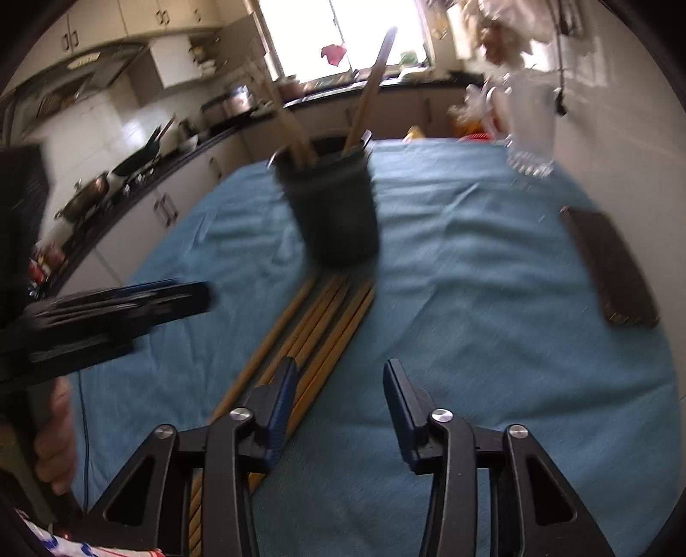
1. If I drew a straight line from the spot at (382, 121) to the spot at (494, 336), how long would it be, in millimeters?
Around 1397 millimeters, point to point.
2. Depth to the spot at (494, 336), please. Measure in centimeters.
Depth: 15.3 centimeters.
